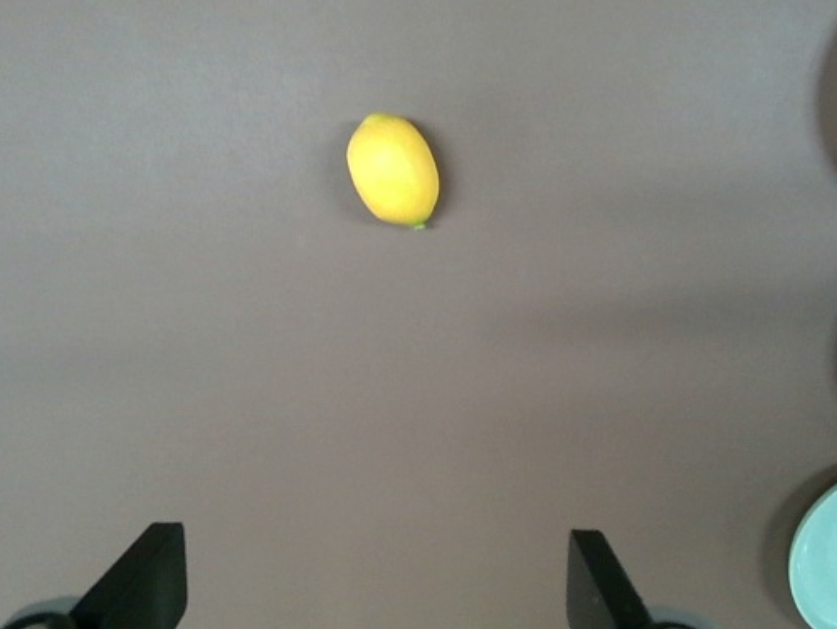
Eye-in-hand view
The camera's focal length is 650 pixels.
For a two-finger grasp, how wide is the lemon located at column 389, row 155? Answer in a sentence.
The width across the lemon located at column 389, row 155 works out to 6.2 centimetres.

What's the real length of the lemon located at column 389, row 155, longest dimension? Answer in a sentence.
The physical length of the lemon located at column 389, row 155 comes to roughly 9.0 centimetres.

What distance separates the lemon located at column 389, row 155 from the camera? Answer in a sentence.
The camera's distance to the lemon located at column 389, row 155 comes out to 47.5 centimetres.

